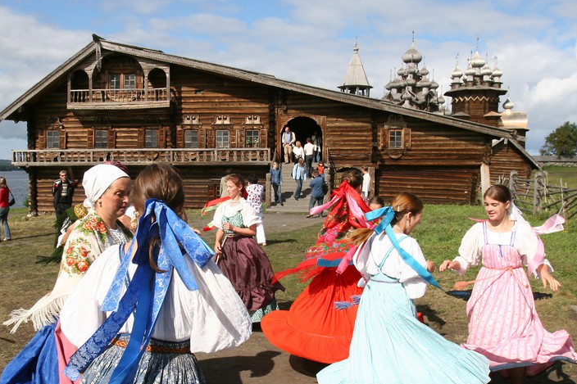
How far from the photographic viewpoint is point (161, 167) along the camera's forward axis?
3.04 m

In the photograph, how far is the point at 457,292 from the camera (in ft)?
19.3

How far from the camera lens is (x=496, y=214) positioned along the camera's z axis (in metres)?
5.40

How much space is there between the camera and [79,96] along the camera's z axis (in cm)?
2682

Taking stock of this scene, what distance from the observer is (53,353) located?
11.4 feet

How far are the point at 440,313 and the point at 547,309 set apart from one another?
1.37 metres

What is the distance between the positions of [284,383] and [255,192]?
3.40m

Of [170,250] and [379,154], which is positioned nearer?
[170,250]

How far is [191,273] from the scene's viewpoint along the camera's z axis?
2.90 meters

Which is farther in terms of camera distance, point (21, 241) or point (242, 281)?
point (21, 241)

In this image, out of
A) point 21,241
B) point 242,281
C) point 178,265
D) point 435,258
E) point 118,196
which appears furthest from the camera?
point 21,241

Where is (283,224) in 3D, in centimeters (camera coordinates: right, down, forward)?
(-14, 98, 1812)

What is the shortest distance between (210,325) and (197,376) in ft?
0.84

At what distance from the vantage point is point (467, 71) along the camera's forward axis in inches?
2271

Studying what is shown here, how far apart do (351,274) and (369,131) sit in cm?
1997

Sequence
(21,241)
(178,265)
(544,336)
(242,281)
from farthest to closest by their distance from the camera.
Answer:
1. (21,241)
2. (242,281)
3. (544,336)
4. (178,265)

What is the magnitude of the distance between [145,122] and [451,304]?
69.3 feet

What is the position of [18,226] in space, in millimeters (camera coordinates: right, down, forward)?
(-9639, 1217, 21184)

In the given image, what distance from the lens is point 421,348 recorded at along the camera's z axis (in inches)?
176

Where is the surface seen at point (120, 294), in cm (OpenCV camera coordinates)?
(-81, 49, 287)

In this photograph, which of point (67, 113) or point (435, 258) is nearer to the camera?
point (435, 258)

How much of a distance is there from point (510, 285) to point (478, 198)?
2092 centimetres

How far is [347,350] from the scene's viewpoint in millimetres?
5627
